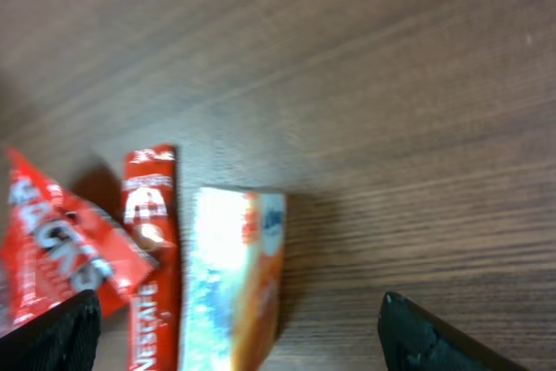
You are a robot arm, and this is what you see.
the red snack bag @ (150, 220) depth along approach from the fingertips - 3.6 inches.
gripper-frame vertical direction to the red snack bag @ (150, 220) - Down.
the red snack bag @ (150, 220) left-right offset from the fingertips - Left: 2.0 inches.
